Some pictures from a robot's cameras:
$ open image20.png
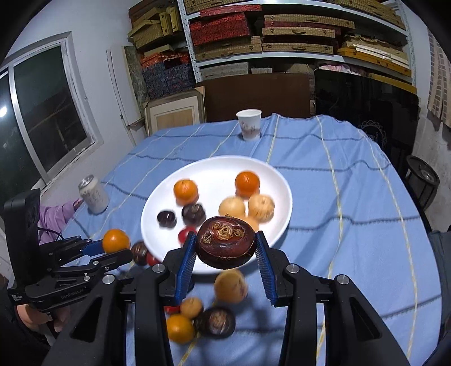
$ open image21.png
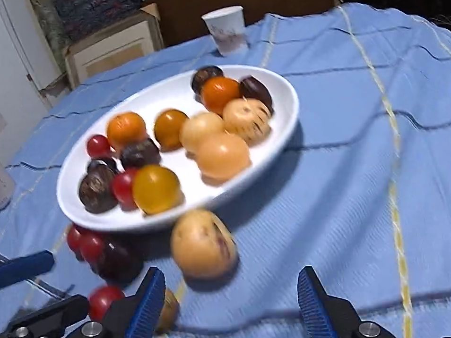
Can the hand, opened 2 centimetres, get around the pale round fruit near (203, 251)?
Nope

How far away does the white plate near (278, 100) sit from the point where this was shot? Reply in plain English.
The z-distance from the camera to the white plate near (278, 100) is 27.5 centimetres.

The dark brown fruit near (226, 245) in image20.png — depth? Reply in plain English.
The camera's distance to the dark brown fruit near (226, 245) in image20.png comes out to 10.6 centimetres.

